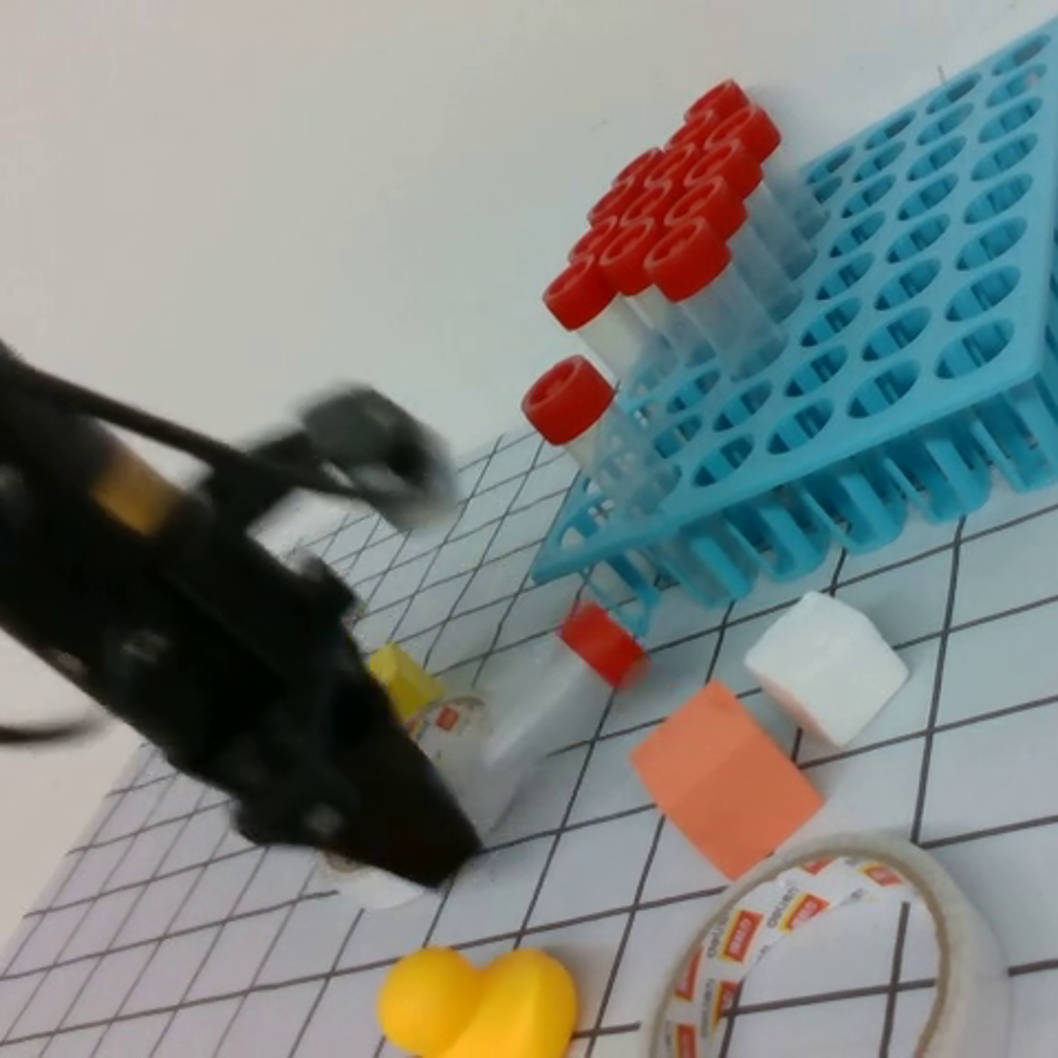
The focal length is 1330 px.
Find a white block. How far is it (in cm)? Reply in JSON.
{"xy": [821, 660], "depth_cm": 39.7}
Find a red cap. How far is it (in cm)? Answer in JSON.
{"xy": [569, 395], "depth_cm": 45.2}
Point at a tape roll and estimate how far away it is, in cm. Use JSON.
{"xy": [834, 871], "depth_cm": 34.7}
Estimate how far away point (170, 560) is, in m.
0.361
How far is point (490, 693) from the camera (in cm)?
53.3
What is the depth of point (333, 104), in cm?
71.2
